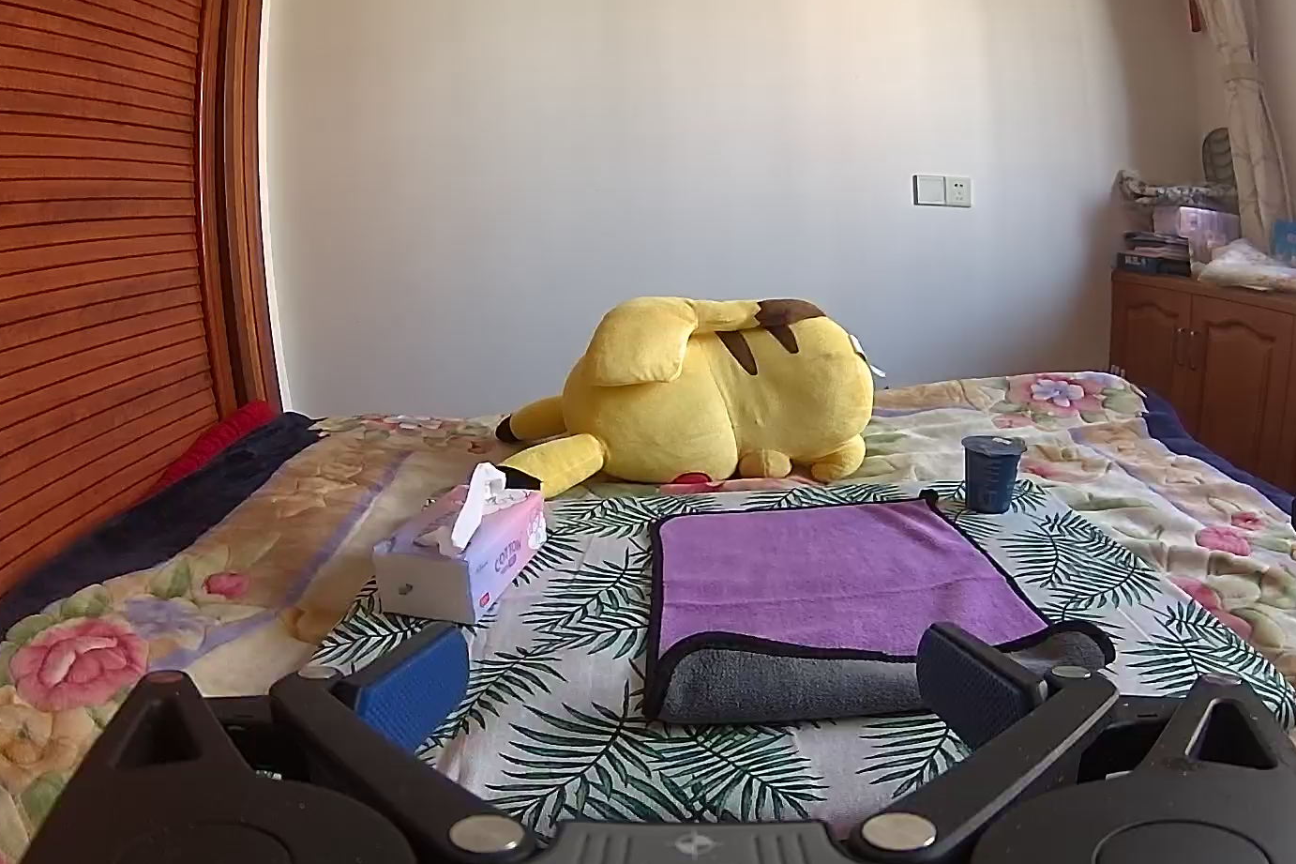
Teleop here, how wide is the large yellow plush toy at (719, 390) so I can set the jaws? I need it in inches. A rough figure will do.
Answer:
8 inches
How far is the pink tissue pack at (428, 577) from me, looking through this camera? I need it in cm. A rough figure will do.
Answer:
Looks like 45 centimetres.
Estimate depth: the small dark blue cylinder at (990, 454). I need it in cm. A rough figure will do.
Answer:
Estimated at 61 centimetres.
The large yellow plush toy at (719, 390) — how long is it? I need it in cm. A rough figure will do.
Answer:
Probably 41 centimetres.
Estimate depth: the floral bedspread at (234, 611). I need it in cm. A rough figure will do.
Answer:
The camera is 46 centimetres from the floral bedspread at (234, 611).
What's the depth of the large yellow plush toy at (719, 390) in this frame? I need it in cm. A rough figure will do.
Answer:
Maybe 78 centimetres.
